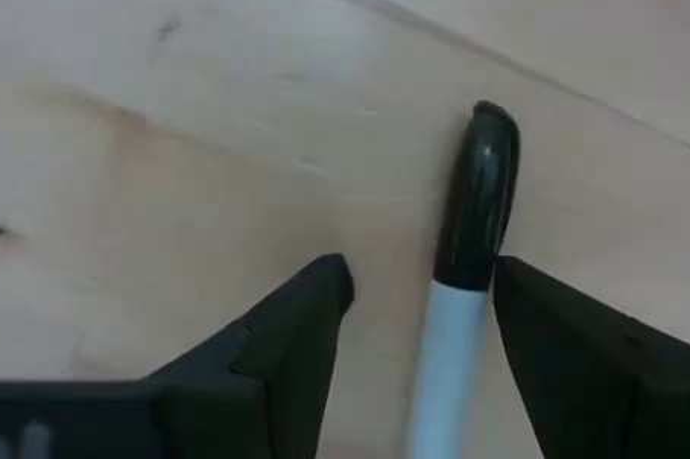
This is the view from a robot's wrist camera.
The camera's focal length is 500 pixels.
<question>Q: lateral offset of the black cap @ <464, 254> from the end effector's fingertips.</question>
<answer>Right: 0.008 m.</answer>
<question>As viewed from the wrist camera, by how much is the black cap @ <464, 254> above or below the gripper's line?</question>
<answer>Up: 0.011 m.</answer>
